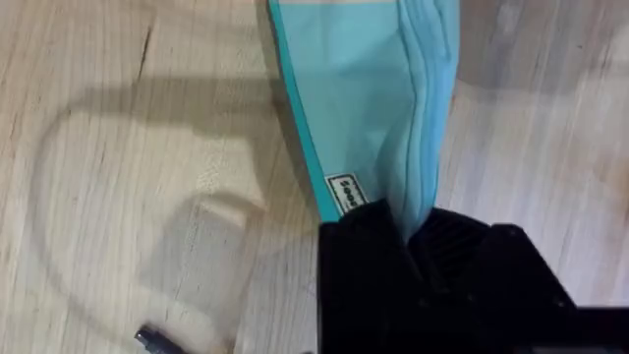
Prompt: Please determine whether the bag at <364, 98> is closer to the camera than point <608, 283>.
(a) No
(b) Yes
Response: b

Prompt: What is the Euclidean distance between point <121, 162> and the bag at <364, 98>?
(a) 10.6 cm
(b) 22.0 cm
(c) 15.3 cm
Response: c

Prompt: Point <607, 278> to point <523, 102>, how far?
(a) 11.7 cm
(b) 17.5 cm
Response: b

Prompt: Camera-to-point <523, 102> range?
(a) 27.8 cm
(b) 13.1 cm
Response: a

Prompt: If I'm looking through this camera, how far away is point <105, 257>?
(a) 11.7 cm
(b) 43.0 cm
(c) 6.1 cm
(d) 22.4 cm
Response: d

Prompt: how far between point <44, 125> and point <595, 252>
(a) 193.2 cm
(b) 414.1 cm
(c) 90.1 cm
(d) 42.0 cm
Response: d

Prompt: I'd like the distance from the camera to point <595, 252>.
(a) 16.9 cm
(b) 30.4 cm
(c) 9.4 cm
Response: b

